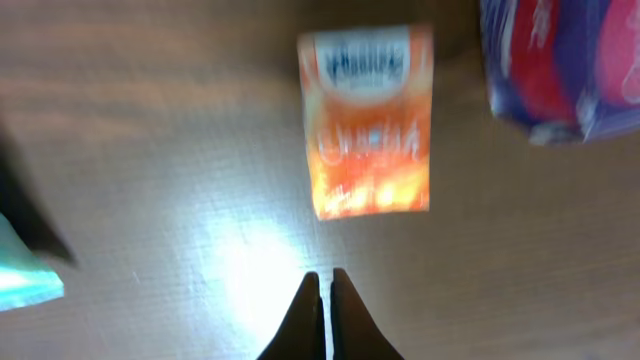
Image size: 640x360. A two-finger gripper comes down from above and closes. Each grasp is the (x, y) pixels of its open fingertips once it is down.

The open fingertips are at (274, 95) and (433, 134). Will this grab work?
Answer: Yes

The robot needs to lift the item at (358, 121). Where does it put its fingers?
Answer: [[279, 128], [432, 119]]

